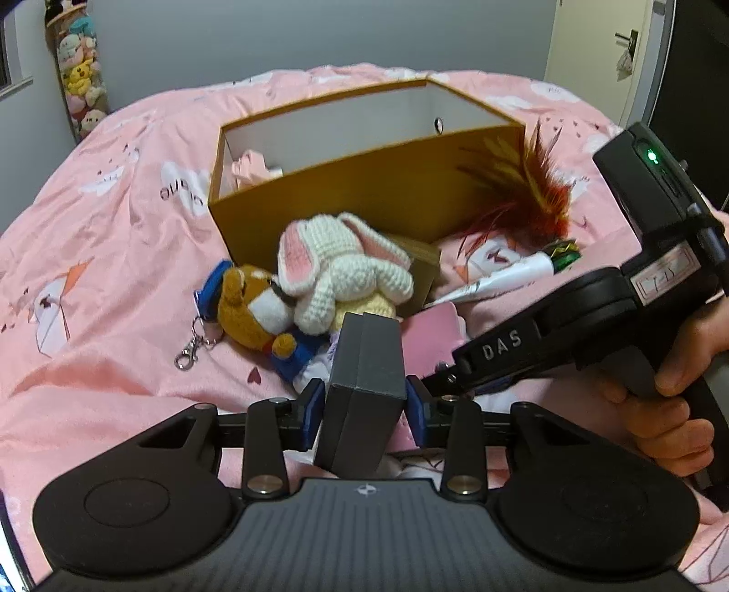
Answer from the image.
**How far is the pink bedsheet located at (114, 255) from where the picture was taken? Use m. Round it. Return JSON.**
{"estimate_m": 0.31}

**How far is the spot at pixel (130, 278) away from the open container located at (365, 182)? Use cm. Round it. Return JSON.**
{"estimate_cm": 25}

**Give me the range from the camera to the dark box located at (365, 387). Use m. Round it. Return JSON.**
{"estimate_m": 0.12}

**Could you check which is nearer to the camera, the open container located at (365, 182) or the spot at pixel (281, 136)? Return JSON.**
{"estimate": "open container located at (365, 182)"}

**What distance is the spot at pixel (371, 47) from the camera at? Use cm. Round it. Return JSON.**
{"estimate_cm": 166}

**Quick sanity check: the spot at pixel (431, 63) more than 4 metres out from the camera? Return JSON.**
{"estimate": false}

